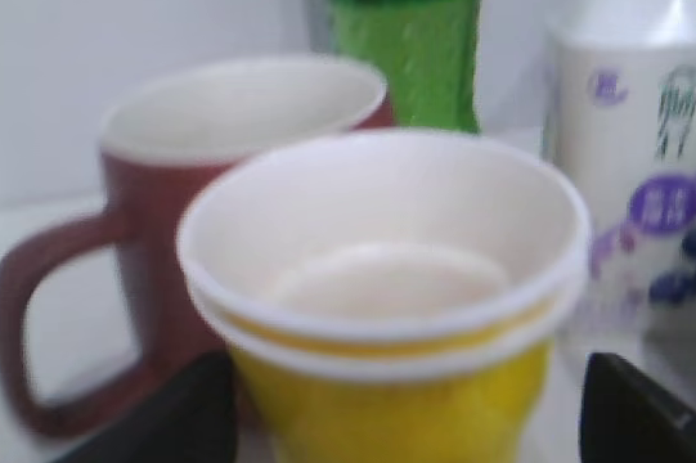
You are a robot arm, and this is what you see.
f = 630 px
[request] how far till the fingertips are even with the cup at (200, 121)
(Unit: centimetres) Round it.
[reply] Approximately 9 centimetres.
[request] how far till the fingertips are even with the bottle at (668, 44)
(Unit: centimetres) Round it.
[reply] Approximately 6 centimetres.
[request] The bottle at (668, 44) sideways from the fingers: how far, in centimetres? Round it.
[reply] 7 centimetres to the right or so.
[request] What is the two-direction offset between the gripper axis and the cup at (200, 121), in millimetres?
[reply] Go 61 millimetres to the left and 33 millimetres up.
